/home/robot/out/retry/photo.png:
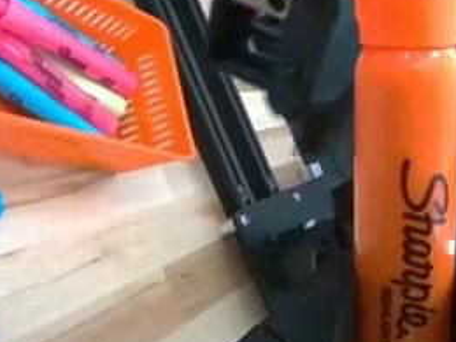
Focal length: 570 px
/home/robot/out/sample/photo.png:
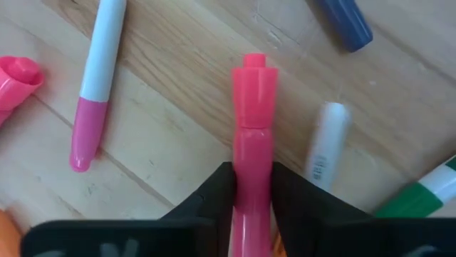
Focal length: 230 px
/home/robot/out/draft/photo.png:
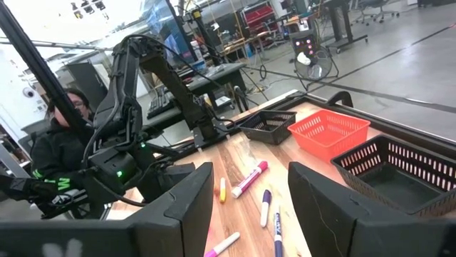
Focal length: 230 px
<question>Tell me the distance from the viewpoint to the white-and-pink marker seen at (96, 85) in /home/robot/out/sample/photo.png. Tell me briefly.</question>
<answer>102mm or so.</answer>
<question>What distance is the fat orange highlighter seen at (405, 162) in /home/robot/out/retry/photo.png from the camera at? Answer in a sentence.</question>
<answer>I'd estimate 82mm.</answer>
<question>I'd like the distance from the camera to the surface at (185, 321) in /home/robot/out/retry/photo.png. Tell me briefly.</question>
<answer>Looks like 418mm.</answer>
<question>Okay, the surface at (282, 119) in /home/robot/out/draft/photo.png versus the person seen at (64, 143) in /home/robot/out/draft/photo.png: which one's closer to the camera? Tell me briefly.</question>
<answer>Closer: the surface at (282, 119) in /home/robot/out/draft/photo.png</answer>
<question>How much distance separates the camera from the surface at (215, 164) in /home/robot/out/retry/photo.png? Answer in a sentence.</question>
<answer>It's 510mm away.</answer>
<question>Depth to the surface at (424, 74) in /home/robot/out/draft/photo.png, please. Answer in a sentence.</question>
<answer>Its depth is about 2485mm.</answer>
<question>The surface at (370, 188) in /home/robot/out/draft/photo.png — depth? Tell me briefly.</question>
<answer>Depth: 329mm.</answer>
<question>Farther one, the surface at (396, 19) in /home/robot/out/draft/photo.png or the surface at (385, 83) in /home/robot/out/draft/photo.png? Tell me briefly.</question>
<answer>the surface at (396, 19) in /home/robot/out/draft/photo.png</answer>
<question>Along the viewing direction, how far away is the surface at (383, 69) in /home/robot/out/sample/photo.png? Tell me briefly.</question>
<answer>Roughly 89mm.</answer>
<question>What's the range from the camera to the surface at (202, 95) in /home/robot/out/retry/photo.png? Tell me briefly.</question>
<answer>Looks like 530mm.</answer>
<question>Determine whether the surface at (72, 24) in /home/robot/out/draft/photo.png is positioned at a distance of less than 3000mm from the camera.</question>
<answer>Nope</answer>
